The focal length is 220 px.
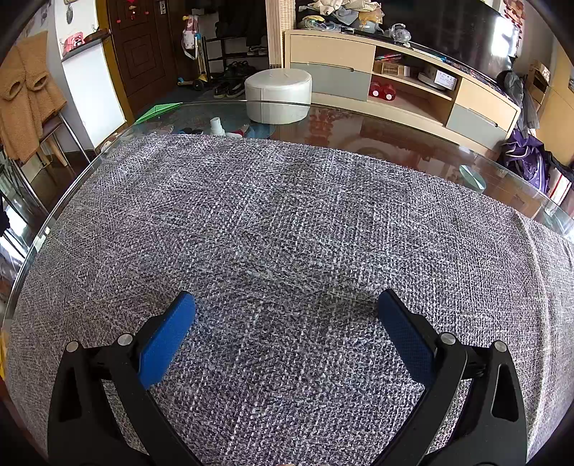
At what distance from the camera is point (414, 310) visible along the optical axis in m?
0.108

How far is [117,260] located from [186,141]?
14.6cm

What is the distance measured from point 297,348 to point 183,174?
16.4cm

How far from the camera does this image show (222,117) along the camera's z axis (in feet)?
0.859

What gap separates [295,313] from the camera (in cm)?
11.0

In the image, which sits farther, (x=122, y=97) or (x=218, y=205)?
(x=122, y=97)

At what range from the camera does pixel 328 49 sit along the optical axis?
2.839 feet

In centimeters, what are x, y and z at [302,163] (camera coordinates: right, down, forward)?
(1.2, -5.6, 17.9)

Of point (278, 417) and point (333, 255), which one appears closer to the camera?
point (278, 417)

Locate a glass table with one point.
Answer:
(394, 140)

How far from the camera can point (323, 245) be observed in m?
0.134

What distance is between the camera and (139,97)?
113.3 centimetres

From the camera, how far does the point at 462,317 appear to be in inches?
3.96

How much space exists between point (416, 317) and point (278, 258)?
0.081m

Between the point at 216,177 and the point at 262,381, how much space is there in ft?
0.491

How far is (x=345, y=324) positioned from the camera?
0.106m

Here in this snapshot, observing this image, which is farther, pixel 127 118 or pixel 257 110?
pixel 127 118

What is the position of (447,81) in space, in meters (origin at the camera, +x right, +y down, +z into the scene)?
(0.882, -0.826, 0.762)
